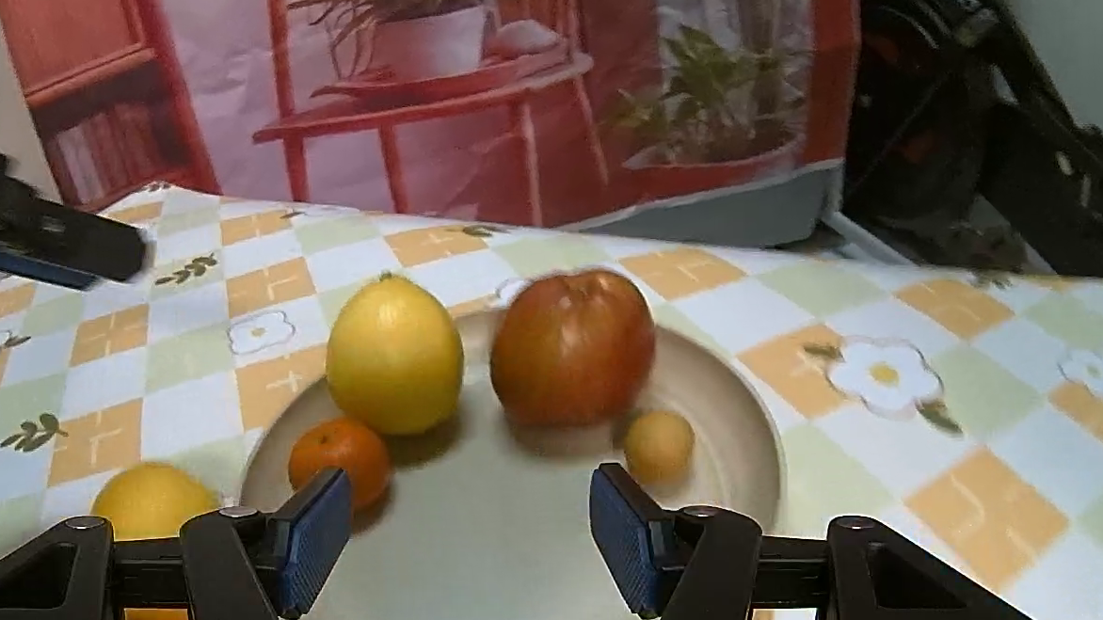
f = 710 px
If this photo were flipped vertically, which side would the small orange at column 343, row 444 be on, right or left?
Left.

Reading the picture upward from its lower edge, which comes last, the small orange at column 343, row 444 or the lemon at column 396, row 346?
The lemon.

